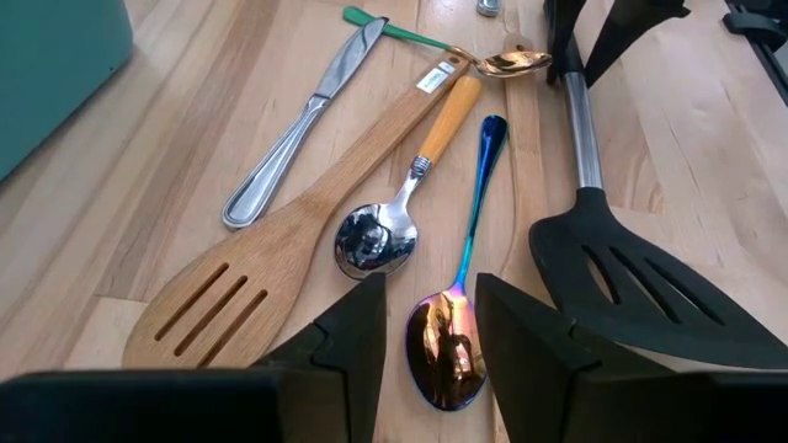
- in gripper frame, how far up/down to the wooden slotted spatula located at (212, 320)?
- It's 4.7 cm down in the gripper's frame.
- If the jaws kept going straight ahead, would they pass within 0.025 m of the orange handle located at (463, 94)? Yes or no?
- No.
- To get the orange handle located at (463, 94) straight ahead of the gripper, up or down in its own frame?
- Move the gripper up.
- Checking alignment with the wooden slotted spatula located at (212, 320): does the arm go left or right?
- That's left.
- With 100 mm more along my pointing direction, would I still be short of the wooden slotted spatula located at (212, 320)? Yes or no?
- No.
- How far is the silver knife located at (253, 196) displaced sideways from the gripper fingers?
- Around 9.1 cm to the left.
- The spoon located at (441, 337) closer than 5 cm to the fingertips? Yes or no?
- No.
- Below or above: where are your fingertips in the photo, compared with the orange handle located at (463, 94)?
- In the photo, the fingertips are below the orange handle located at (463, 94).
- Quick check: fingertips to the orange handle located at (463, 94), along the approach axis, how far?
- 20.3 cm or so.
